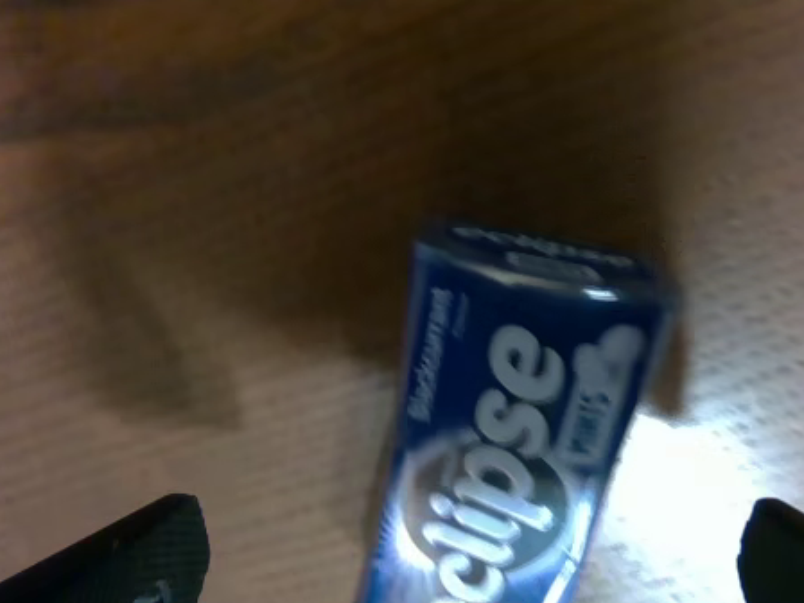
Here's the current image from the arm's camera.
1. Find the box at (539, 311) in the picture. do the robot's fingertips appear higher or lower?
lower
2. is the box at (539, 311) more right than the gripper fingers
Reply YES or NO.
YES
